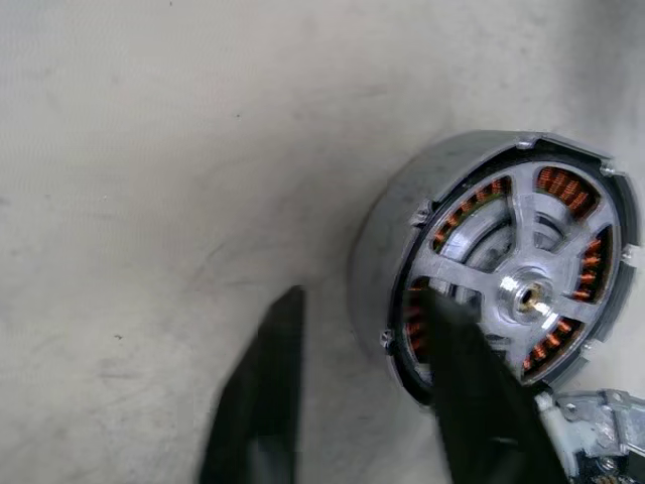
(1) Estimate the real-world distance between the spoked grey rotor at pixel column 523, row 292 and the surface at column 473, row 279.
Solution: Around 1.9cm
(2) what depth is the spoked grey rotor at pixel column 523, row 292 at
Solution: Around 11.7cm
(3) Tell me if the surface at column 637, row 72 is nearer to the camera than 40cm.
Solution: Yes
